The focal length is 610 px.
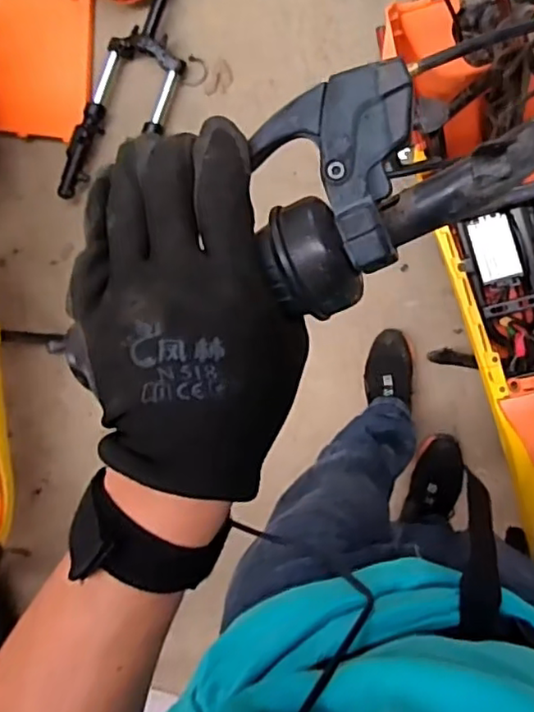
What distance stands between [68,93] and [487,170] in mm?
1326

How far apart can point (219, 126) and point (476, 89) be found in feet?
1.829

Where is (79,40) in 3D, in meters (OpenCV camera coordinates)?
(-0.408, -0.696, 1.308)

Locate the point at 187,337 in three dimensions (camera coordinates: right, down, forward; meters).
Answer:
(-0.030, -0.010, 0.249)

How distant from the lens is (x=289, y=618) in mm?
495

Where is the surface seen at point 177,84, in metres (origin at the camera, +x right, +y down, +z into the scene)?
(-0.190, -0.585, 1.261)

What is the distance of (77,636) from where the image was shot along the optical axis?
0.913ft

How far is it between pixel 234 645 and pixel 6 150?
1228 mm

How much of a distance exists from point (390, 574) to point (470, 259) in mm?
620

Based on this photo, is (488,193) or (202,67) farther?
(202,67)

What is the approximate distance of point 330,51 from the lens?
117.3cm

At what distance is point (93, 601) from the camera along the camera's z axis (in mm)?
276

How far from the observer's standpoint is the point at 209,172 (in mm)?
255

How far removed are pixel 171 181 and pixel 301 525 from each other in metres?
0.442

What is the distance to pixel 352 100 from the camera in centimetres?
24.6

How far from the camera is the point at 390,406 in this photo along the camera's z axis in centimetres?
116.8

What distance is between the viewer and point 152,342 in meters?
0.253

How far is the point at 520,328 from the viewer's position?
95.1 cm
